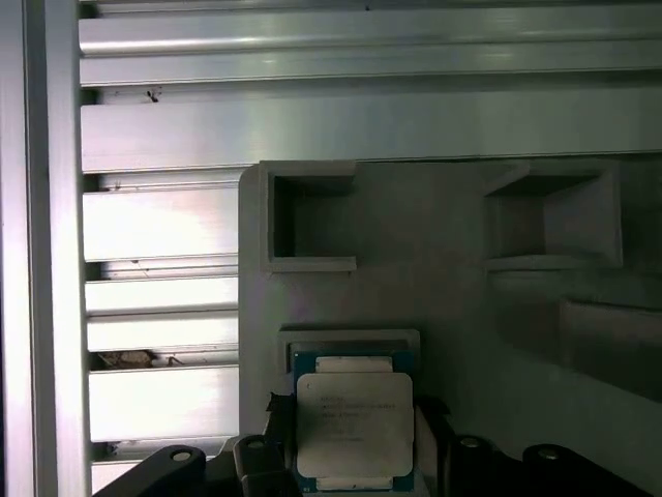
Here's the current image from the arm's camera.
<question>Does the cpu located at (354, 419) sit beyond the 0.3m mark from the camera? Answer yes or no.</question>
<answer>no</answer>
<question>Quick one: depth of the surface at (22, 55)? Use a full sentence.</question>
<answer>By my estimate, the surface at (22, 55) is 0.183m from the camera.</answer>
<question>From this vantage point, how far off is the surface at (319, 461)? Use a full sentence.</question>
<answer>Along the camera's viewing axis, the surface at (319, 461) is 0.149m out.</answer>
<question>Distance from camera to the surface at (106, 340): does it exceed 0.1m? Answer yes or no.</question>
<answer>yes</answer>
